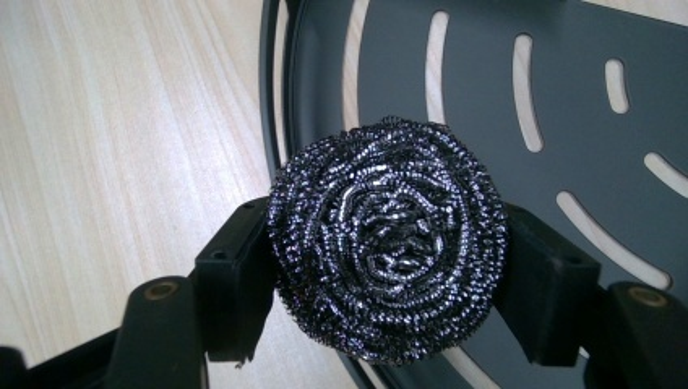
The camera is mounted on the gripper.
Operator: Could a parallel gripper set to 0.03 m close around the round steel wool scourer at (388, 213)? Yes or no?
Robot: no
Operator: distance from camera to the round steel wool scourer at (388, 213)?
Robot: 64 mm
